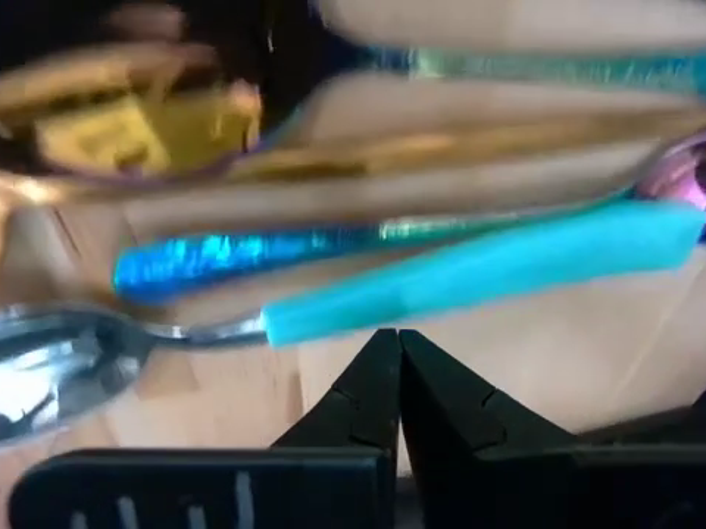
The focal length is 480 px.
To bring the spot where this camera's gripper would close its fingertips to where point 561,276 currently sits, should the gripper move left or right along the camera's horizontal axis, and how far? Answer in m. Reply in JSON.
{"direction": "right", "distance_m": 0.041}

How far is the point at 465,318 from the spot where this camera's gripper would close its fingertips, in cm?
3.9

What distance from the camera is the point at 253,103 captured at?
0.285ft

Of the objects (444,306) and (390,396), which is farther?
(444,306)

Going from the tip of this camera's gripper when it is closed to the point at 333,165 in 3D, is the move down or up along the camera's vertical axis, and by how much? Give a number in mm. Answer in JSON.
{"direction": "up", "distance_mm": 40}

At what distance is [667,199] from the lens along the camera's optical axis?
11.7 cm

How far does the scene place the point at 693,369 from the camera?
0.636ft

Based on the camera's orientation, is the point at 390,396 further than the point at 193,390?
No

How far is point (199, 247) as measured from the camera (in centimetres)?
10.2

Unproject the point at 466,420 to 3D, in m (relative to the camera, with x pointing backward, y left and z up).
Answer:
(-0.064, -0.015, -0.021)

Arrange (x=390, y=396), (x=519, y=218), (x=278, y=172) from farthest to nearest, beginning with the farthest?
(x=519, y=218)
(x=278, y=172)
(x=390, y=396)

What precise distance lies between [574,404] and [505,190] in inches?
4.78

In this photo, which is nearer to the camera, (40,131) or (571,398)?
(40,131)

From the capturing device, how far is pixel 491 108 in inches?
3.93

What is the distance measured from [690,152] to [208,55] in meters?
0.11

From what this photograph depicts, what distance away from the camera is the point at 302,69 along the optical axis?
8.6 cm

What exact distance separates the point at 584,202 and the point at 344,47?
75 millimetres

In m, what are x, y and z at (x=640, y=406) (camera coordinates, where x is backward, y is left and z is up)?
(-0.205, -0.126, -0.062)

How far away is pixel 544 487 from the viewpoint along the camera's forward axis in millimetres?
41

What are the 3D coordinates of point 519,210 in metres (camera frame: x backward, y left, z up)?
(-0.120, -0.042, 0.014)

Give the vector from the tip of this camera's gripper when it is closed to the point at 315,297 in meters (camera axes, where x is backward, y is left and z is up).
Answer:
(-0.001, 0.020, 0.012)

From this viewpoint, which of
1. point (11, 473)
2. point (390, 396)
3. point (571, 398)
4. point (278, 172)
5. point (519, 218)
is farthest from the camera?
point (571, 398)

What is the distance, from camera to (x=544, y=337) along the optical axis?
0.16 meters

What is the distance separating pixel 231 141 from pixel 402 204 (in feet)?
0.13

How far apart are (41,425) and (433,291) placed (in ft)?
0.34

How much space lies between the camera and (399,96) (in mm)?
94

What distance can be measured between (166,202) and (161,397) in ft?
0.21
